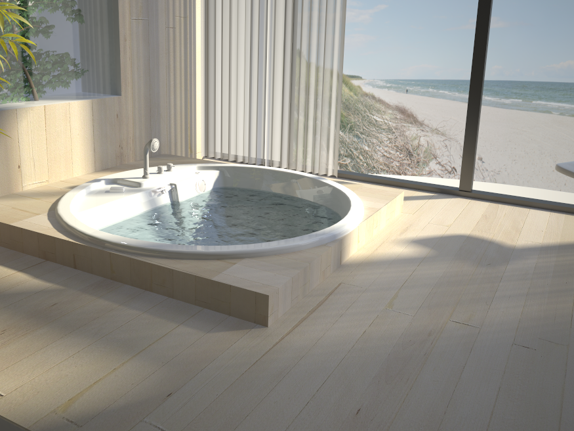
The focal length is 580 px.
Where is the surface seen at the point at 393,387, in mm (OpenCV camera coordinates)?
(320, 515, 1814)

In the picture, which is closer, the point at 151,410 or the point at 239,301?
the point at 151,410

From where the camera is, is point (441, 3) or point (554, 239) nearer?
point (554, 239)

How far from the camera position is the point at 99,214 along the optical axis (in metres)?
3.00

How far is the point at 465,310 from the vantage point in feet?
7.59

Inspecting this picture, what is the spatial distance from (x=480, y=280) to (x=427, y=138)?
1165 centimetres

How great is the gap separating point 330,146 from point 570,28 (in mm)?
10483

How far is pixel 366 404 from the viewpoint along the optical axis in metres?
1.73

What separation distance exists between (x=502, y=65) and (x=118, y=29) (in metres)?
11.2

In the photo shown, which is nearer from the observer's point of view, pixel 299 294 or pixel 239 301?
pixel 239 301

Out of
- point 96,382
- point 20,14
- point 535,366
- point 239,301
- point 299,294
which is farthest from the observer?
point 20,14

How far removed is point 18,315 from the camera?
7.03ft

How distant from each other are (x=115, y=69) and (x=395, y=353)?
2.69m

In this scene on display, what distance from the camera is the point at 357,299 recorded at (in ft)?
7.78

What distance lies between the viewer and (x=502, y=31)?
12.7 m

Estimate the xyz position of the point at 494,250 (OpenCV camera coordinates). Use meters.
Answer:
(1.03, 0.17, 2.94)

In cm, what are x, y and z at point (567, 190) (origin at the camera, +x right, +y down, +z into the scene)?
(624, -56, 1310)

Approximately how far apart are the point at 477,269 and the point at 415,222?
0.66 meters

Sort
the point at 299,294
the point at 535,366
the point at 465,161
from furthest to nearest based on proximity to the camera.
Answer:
the point at 465,161 > the point at 299,294 > the point at 535,366

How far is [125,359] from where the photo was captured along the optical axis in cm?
189

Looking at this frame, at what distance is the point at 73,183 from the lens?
340 centimetres

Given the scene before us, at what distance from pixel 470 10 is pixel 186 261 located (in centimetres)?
1227

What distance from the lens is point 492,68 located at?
1297 cm
